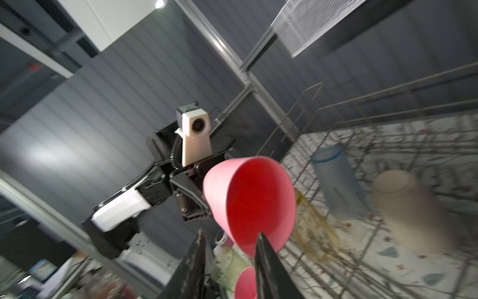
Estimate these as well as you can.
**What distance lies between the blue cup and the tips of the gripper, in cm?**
around 33.9cm

